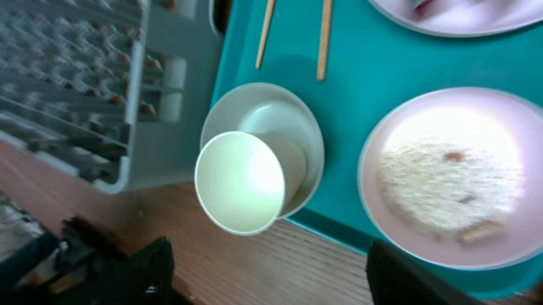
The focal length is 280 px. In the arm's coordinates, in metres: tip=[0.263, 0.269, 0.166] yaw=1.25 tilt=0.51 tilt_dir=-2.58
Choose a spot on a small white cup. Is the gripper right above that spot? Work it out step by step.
Small white cup: pixel (251, 166)
Where the gripper would land: (344, 170)
Gap right in the picture ≈ -0.063 m
Gap up in the picture ≈ 0.009 m
Picture right, in the arm's axes = (cos(yaw), sin(yaw)) = (cos(1.25), sin(1.25)) = (0.315, 0.949)
Picture up, in the arm's axes = (-sin(yaw), cos(yaw)) = (-0.949, 0.315)
Move = gap right · picture right + gap up · picture up = -0.063 · (0.315, 0.949) + 0.009 · (-0.949, 0.315) = (-0.028, -0.057) m
Goal = tip + move = (0.263, 0.269) + (-0.028, -0.057) = (0.235, 0.212) m
Distance to move = √((-0.028)² + (-0.057)²) = 0.064 m
Lined up (within 0.02 m)? 0.064 ≥ 0.02, so no
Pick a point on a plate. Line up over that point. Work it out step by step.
Plate: pixel (495, 253)
Where the gripper would land: (344, 170)
Gap right in the picture ≈ 0.105 m
Gap up in the picture ≈ -0.041 m
Picture right, in the arm's axes = (cos(yaw), sin(yaw)) = (cos(1.25), sin(1.25)) = (0.315, 0.949)
Picture up, in the arm's axes = (-sin(yaw), cos(yaw)) = (-0.949, 0.315)
Move = gap right · picture right + gap up · picture up = 0.105 · (0.315, 0.949) + (-0.041) · (-0.949, 0.315) = (0.072, 0.087) m
Goal = tip + move = (0.263, 0.269) + (0.072, 0.087) = (0.335, 0.356) m
Distance to move = √(0.072² + 0.087²) = 0.113 m
Lined up before moving (within 0.02 m)? 0.113 ≥ 0.02, so no
